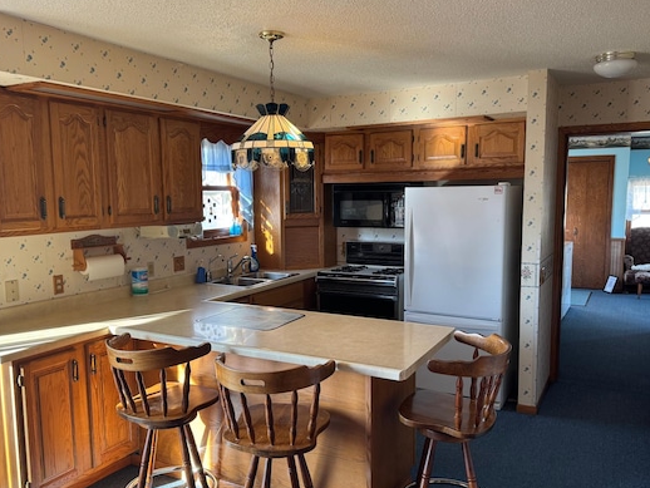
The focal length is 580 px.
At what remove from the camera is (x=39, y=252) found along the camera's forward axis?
131 inches

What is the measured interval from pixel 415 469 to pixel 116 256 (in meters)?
2.26

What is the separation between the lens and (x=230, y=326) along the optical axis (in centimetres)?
299

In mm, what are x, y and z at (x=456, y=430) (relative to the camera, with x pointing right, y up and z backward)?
(534, -763, -2342)

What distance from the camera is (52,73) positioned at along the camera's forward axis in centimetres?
279

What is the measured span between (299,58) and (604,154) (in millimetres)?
7420

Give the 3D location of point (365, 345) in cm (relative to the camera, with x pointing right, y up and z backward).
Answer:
(19, -46, -262)

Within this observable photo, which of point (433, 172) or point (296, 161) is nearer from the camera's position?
point (296, 161)

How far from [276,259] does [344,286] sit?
2.30 ft

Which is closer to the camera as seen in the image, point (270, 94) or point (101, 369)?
point (101, 369)

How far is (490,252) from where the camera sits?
4079 millimetres

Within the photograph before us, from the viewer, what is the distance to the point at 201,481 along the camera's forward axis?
2779mm

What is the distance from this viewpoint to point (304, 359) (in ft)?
8.05

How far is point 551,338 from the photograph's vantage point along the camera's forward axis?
4658 millimetres

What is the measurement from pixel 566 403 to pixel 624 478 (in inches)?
45.7

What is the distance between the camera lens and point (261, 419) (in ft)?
8.22

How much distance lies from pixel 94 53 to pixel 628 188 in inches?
343

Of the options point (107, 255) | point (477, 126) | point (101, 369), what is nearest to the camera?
point (101, 369)

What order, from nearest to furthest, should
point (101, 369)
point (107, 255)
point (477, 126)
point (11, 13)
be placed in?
point (11, 13)
point (101, 369)
point (107, 255)
point (477, 126)

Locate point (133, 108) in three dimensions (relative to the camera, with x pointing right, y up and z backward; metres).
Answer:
(-1.17, 0.83, -3.54)

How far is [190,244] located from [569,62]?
9.53ft

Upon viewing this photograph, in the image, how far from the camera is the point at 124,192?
3485 mm

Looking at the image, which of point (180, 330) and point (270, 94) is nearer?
point (180, 330)
